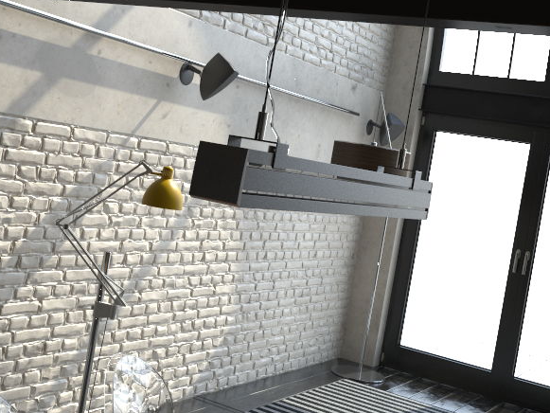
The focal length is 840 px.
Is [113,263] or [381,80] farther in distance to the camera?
[381,80]

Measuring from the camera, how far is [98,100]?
458 cm

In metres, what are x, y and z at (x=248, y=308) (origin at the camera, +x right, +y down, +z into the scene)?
(-0.20, 0.76, 6.33)

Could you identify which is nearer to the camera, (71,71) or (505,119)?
(71,71)

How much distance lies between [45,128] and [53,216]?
1.58ft

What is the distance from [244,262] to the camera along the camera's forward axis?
619 centimetres

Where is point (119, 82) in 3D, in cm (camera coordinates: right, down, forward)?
(-87, -69, 469)

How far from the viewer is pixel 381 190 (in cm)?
226

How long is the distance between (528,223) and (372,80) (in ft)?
6.09

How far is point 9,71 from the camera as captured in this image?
403 centimetres

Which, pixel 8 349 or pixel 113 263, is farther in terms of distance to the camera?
pixel 113 263

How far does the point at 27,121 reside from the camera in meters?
4.19

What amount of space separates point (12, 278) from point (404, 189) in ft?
8.44

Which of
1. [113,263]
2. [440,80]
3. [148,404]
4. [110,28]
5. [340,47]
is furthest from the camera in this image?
[440,80]

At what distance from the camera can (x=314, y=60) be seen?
652 cm

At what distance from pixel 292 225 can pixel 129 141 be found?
215 cm

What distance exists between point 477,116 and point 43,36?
14.2ft

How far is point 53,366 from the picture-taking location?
4.67 m

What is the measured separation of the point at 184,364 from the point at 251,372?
94 cm

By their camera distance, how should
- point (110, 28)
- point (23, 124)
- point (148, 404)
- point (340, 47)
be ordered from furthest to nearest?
point (340, 47), point (110, 28), point (23, 124), point (148, 404)

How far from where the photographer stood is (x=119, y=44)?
4636mm

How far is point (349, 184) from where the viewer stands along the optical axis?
208 cm

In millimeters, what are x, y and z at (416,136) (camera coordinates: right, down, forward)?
(1305, -644, 7696)
